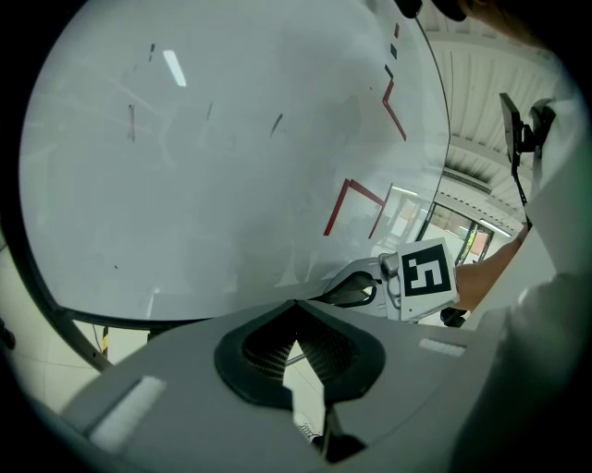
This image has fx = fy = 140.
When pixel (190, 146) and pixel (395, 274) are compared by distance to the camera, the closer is pixel (190, 146).
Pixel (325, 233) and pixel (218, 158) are 15 cm apart.
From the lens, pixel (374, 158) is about 18 cm away.
